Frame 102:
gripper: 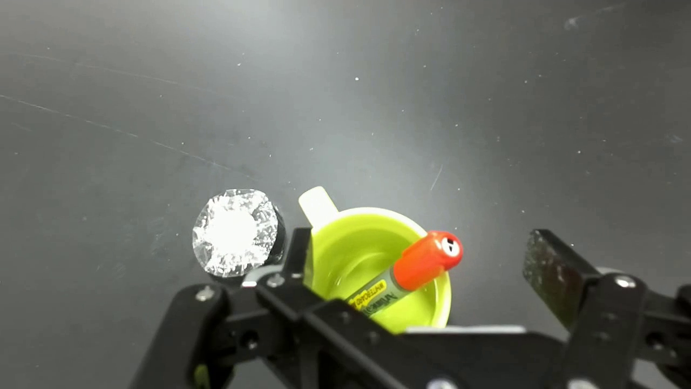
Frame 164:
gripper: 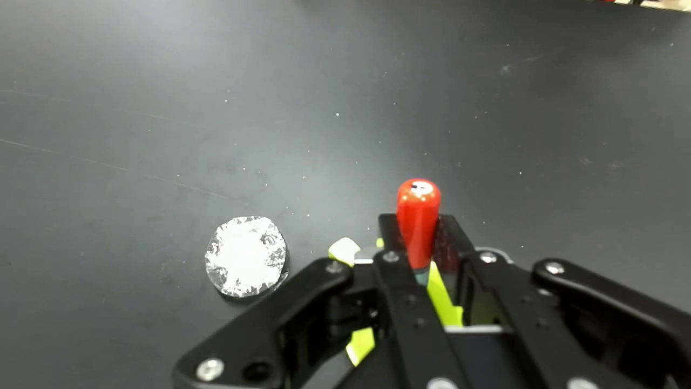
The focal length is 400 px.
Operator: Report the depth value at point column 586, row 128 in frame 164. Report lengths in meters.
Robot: 0.410
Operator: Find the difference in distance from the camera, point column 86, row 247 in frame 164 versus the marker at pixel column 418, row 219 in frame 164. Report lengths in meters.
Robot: 0.206
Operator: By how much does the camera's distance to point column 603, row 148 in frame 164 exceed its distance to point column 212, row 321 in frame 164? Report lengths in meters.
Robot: 0.059
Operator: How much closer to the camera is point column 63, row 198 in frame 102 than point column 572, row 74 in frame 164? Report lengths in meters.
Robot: 0.064
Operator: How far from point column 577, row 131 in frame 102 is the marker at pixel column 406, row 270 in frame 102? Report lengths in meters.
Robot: 0.212
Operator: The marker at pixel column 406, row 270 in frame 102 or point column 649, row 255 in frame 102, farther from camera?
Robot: point column 649, row 255 in frame 102
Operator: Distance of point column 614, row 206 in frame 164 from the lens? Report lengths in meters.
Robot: 0.379
